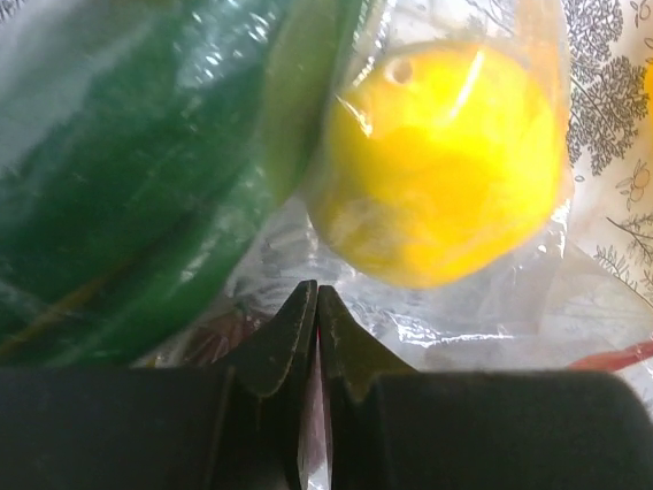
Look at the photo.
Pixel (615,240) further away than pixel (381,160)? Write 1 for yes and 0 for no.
1
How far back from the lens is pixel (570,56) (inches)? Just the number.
7.2
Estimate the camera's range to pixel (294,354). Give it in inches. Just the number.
3.4
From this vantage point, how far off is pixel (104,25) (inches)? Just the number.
4.8
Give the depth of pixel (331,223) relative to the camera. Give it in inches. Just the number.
5.7
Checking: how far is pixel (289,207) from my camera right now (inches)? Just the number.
6.2
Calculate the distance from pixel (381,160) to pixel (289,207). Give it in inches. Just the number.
1.8
